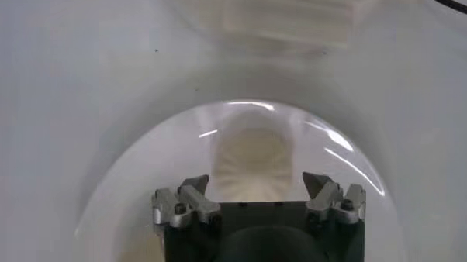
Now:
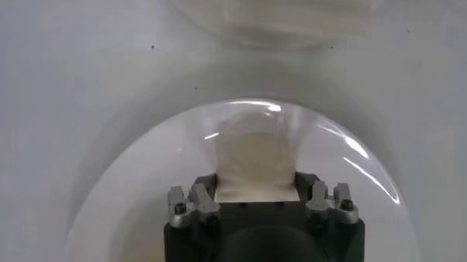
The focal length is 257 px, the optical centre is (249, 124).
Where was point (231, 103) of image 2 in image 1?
[230, 103]
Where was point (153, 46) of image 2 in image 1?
[156, 50]
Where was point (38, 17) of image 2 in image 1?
[46, 21]
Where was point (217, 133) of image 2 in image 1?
[216, 130]
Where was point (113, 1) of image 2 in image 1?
[119, 7]
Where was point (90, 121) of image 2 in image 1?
[95, 120]
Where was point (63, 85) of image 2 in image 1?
[70, 86]
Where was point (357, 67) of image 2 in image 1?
[348, 71]
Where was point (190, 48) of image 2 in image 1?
[191, 52]
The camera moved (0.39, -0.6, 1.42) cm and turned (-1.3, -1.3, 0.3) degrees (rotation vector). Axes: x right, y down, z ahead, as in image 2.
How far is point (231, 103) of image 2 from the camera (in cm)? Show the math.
In image 1: (230, 103)
Lens distortion: small
With the camera's turn undone = (230, 103) rotated by (1.3, 1.3, -0.3) degrees = (236, 97)
Disparity in y = 97 − 103 = -6 px, too small to triangulate
Estimated depth ≈ 23.3 cm
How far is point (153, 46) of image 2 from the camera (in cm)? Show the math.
In image 1: (156, 50)
Lens distortion: small
With the camera's turn undone = (156, 50) rotated by (1.3, 1.3, -0.3) degrees = (162, 45)
Disparity in x = 162 − 153 = 9 px, too small to triangulate
Estimated depth ≈ 25.8 cm
